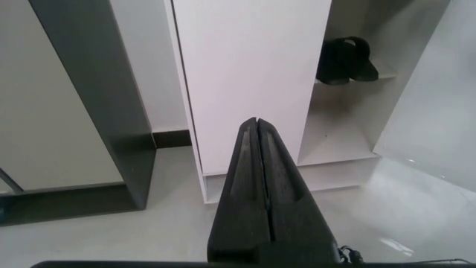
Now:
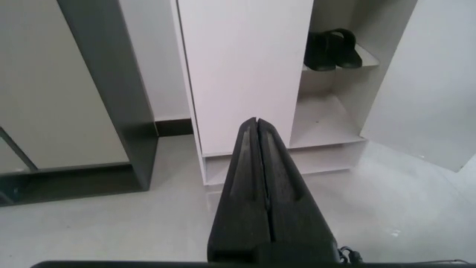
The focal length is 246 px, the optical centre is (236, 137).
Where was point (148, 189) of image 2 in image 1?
[144, 208]
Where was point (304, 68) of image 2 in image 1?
[316, 81]
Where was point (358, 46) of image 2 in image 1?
[372, 56]
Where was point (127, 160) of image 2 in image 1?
[120, 179]
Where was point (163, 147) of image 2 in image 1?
[161, 160]
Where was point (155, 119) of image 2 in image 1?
[152, 130]
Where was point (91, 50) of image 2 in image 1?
[78, 64]
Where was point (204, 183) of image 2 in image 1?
[205, 201]
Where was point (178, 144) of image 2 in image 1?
[176, 157]
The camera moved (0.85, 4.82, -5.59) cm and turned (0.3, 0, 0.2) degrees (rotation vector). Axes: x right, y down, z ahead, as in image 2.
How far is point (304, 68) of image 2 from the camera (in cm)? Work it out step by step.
In image 1: (316, 81)
Lens distortion: small
Corrected for the turn = (316, 81) rotated by (-0.3, 0, -0.2) degrees = (316, 82)
Disparity in y = 82 - 68 = 14 px
Pixels from centre = 82 - 137 = -55 px
Depth = (focal length * move down - pixels from centre * move ahead) / disparity = (246 * 4.82 - (-55) * (-5.59)) / 14 = (1185.72 - 307.45) / 14 = 878.27 / 14 = 62.7 cm
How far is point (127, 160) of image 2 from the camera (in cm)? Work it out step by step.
In image 1: (120, 179)
Lens distortion: small
Corrected for the turn = (120, 179) rotated by (-0.3, 0, -0.2) degrees = (120, 181)
Disparity in y = 181 - 160 = 21 px
Pixels from centre = 181 - 137 = 44 px
Depth = (focal length * move down - pixels from centre * move ahead) / disparity = (246 * 4.82 - 44 * (-5.59)) / 21 = (1185.72 - (-245.96)) / 21 = 1431.68 / 21 = 68.2 cm
